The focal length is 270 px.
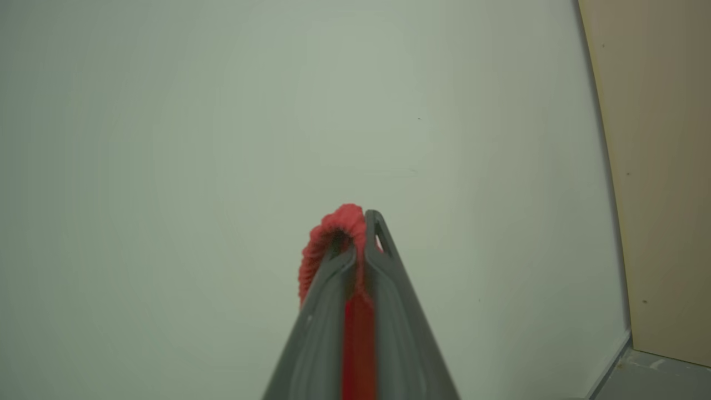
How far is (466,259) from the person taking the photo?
0.50 meters

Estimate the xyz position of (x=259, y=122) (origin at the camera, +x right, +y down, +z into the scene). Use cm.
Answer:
(-12.6, -11.7, 34.7)

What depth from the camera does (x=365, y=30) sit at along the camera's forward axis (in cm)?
41.6

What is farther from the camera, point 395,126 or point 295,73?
point 395,126

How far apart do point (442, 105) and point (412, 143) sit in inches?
3.97

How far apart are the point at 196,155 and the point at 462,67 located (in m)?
0.48

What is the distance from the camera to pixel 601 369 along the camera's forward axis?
86.7 centimetres

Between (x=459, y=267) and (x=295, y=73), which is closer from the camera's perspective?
(x=295, y=73)

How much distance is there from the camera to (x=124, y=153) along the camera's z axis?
28.2cm

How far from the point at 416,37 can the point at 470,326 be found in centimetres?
53.1

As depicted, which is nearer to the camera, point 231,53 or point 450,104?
point 231,53

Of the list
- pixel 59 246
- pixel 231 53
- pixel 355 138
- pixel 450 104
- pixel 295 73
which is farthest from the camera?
pixel 450 104

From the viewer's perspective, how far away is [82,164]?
26.4cm

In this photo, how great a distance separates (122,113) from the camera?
281 mm

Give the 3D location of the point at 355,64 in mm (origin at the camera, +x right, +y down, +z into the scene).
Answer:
(-2, -228, 409)

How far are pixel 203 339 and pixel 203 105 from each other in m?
0.28

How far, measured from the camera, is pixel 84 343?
10.35 inches

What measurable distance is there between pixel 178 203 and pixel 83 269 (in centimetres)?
11.2

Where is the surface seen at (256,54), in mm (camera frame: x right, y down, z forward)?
(-130, -205, 343)

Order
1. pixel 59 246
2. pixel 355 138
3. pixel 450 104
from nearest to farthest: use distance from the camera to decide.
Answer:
pixel 59 246
pixel 355 138
pixel 450 104

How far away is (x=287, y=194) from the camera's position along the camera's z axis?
0.36 metres

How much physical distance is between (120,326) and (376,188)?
35.9 cm

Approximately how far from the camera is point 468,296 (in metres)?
0.50
